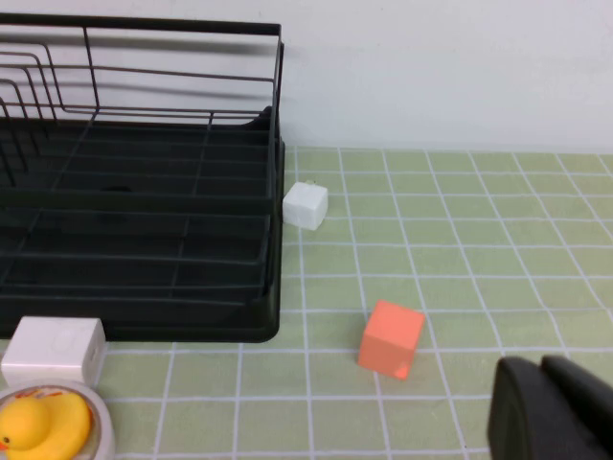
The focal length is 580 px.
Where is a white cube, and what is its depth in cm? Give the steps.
Pixel: (305, 205)
Edge pixels: (299, 226), (311, 184)
Size in pixels = √((311 − 299)² + (226 − 184)²) = 44 px
Real size ≈ 4.0 cm
Distance = focal length × real size / size in pixels = 580 × 4.0 / 44 = 52.7 cm
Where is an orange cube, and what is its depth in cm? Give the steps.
Pixel: (392, 337)
Edge pixels: (379, 373), (401, 306)
Size in pixels = √((401 − 379)² + (373 − 306)²) = 71 px
Real size ≈ 5.0 cm
Distance = focal length × real size / size in pixels = 580 × 5.0 / 71 = 40.8 cm
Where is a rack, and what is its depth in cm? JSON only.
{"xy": [145, 249], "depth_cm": 46.3}
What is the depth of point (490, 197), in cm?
59.5
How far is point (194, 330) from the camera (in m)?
0.42
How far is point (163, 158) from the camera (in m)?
0.56
